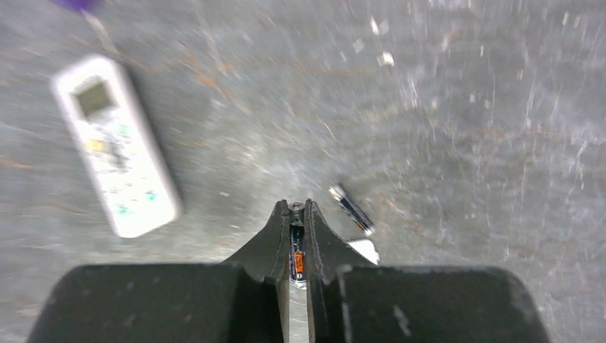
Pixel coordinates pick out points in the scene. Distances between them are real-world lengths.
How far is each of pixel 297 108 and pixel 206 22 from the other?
0.320 ft

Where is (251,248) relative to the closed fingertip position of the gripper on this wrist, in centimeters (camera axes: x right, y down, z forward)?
(-1.3, 0.5, -6.1)

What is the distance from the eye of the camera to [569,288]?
210 mm

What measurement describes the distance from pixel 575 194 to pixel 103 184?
1.089ft

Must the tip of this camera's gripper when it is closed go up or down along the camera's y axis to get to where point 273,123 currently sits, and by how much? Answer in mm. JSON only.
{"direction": "up", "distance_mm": 53}

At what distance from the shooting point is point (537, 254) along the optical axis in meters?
0.21

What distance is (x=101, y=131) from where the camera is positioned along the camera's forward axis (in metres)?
0.22

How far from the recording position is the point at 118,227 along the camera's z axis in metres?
0.23

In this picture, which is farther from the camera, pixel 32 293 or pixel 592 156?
pixel 32 293

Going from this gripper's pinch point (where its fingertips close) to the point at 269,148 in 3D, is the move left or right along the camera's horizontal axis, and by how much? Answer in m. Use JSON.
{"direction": "left", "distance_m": 0.023}

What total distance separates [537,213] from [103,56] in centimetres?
34.5

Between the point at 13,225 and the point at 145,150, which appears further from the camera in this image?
the point at 13,225

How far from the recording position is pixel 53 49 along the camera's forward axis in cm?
25.0

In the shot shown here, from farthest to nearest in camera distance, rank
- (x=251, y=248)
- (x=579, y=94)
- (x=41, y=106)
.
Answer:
(x=41, y=106)
(x=579, y=94)
(x=251, y=248)

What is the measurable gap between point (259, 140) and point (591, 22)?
23.8 centimetres

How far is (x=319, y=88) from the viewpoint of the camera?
22.6 centimetres

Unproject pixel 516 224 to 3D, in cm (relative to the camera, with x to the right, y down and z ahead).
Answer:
(14.9, 3.6, 21.3)

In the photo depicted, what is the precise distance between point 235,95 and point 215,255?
124 mm

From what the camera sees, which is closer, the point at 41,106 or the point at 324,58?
the point at 324,58

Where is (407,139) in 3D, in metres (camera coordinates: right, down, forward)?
(0.076, -0.023, 0.220)

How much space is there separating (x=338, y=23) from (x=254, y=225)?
16.2 cm

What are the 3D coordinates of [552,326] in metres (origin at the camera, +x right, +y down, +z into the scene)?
(0.173, 0.107, 0.212)

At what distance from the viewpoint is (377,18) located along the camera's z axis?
0.721ft

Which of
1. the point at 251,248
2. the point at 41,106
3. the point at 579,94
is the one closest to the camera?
the point at 251,248

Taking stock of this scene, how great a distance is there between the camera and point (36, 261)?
0.846 feet

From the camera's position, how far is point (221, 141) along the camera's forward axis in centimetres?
23.6

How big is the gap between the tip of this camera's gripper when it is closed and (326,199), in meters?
0.08
